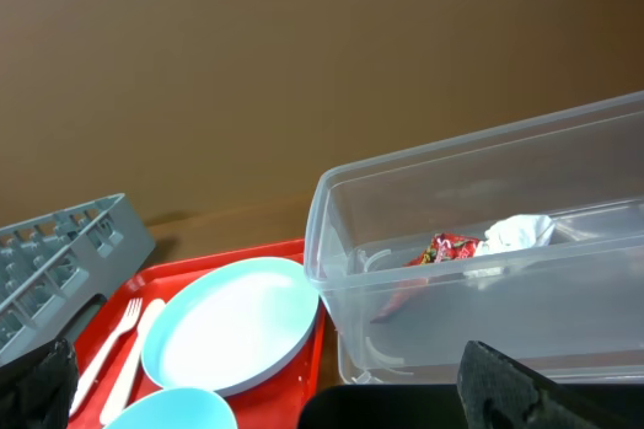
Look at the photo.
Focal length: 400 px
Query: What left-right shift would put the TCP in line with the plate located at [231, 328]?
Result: It's 3.8 centimeters to the left.
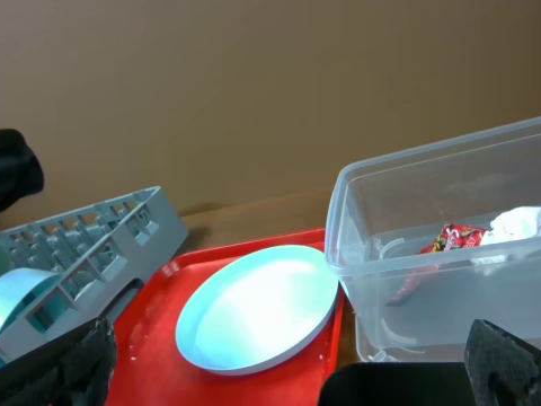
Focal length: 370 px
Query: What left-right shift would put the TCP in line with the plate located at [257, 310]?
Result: It's 3.8 centimeters to the left.
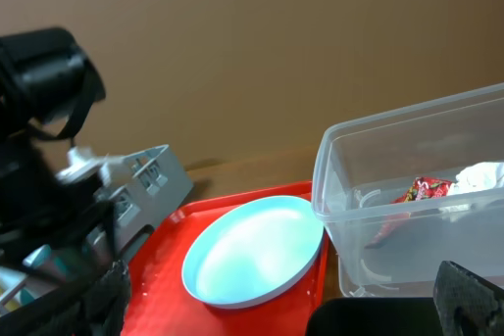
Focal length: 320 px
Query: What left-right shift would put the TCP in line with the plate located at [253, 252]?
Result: It's 3.8 centimeters to the left.
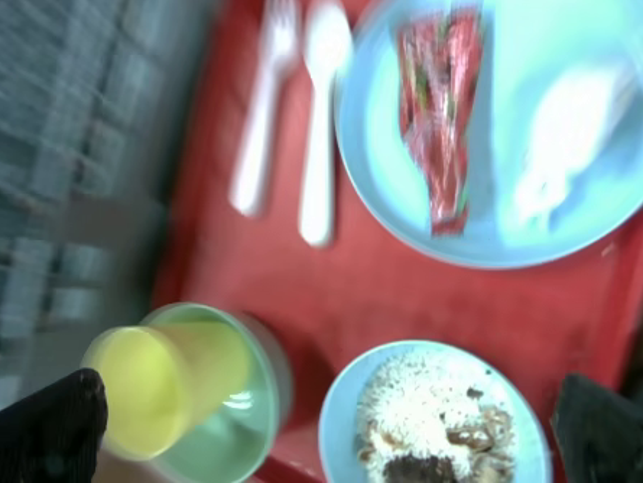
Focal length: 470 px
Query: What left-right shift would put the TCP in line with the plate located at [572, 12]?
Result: It's 13.4 centimeters to the right.
